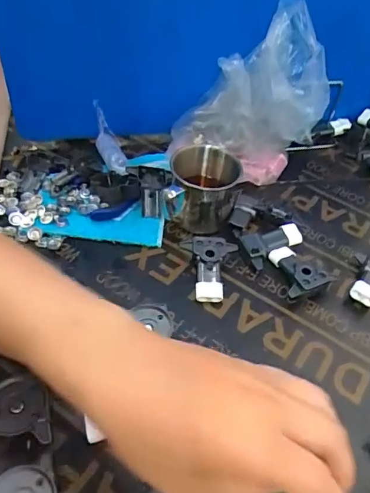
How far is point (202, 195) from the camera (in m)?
0.448
